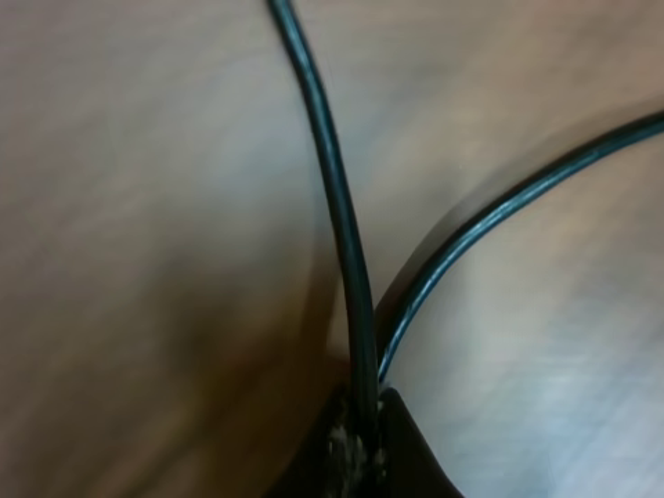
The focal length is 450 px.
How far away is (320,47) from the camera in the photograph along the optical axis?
0.097 meters

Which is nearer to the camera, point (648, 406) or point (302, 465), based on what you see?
point (302, 465)

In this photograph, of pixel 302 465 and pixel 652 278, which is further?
pixel 652 278

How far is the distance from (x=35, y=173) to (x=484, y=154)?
0.095 meters

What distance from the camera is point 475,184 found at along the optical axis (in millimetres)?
98

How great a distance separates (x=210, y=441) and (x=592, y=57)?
0.396ft

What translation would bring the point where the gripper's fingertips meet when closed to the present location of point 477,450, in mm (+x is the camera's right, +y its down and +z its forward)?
(25, 11, 3)

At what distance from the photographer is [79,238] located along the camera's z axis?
97 millimetres

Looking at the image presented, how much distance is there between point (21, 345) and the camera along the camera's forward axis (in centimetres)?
9.7

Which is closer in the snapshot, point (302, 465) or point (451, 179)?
point (302, 465)

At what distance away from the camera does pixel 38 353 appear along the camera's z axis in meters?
0.097

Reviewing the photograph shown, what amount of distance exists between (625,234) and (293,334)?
0.260 ft

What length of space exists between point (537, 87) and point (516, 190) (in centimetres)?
2.4

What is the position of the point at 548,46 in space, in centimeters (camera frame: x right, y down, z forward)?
(4.9, -4.6, 9.8)

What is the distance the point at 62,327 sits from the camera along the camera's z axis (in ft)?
0.317

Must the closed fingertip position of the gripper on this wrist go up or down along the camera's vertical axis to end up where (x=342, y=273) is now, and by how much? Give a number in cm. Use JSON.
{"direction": "up", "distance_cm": 2.9}

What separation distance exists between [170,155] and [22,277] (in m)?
0.039

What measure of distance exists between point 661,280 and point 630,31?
0.193ft

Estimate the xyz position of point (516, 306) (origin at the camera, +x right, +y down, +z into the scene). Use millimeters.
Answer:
(42, 13, 98)

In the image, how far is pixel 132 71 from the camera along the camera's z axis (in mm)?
97

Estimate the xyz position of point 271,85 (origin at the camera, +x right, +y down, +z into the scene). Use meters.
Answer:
(-0.013, -0.035, 0.097)

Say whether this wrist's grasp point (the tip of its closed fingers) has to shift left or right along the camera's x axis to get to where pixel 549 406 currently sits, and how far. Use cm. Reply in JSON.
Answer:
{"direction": "right", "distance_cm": 4.2}

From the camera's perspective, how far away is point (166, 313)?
0.318 feet

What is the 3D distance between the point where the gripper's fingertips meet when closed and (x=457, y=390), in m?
0.021

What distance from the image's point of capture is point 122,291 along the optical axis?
0.097 m
